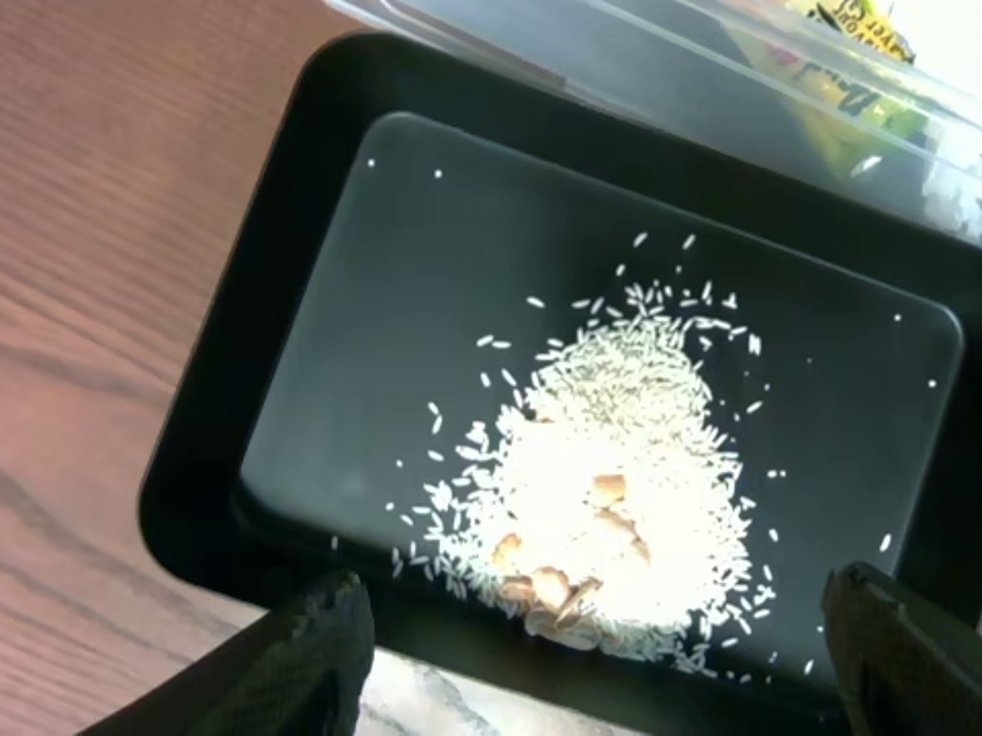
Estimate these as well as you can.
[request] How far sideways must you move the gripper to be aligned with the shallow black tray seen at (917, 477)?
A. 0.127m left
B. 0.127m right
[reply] B
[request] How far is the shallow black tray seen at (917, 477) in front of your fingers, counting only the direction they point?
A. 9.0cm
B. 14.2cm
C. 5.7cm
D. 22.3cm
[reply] B
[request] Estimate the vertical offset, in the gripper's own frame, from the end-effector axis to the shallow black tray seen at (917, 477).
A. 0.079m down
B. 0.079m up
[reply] A
